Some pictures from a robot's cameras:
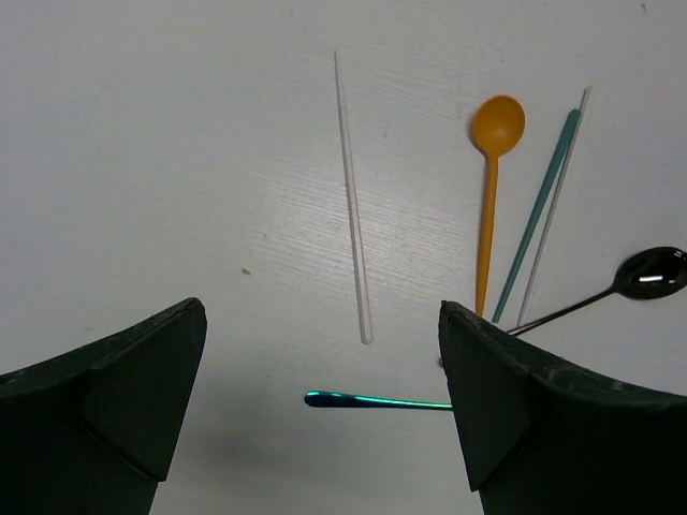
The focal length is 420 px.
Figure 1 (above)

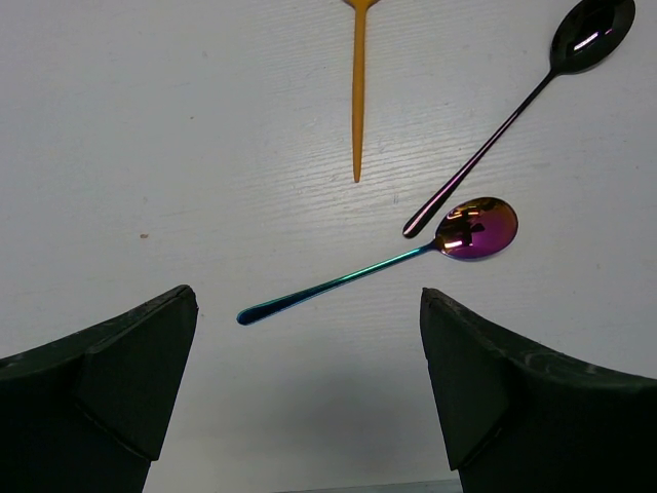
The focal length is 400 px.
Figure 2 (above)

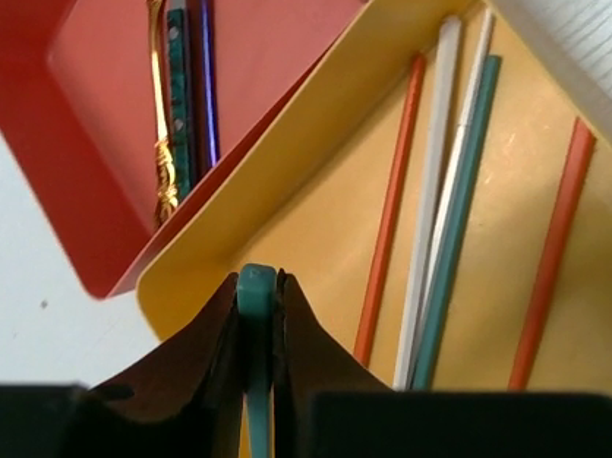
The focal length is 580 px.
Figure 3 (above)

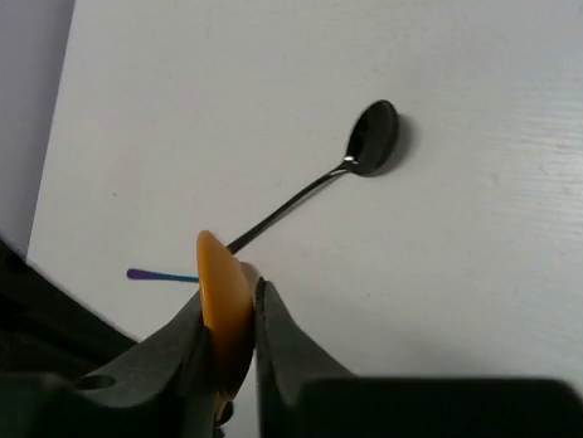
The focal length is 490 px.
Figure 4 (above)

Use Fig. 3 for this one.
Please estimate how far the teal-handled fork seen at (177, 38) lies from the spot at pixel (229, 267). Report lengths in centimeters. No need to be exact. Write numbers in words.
Twelve centimetres
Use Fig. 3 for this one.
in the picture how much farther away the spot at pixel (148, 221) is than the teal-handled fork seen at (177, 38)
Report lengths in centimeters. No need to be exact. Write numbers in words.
Five centimetres
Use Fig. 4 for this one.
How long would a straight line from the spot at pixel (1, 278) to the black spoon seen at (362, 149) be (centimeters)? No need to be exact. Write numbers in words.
Twenty-three centimetres
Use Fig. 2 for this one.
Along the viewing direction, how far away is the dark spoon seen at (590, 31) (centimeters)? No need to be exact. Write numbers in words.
Twenty-six centimetres
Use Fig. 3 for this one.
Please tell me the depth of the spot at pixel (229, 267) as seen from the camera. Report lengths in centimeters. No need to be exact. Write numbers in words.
Thirty-one centimetres
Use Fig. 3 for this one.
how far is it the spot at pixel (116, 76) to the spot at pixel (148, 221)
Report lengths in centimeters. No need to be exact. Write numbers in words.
Nine centimetres
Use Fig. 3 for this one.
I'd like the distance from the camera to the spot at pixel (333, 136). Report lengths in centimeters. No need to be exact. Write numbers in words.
Twenty-five centimetres
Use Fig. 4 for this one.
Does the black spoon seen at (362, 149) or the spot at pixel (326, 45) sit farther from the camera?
The spot at pixel (326, 45)
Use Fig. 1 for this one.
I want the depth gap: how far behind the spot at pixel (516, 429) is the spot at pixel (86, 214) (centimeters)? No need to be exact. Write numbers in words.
Twenty-three centimetres
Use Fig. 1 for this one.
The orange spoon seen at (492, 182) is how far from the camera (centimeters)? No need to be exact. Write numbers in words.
Thirty-three centimetres
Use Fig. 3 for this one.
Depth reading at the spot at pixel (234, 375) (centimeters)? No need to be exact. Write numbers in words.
Ten centimetres
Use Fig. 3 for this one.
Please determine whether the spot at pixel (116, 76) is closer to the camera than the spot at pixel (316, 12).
No
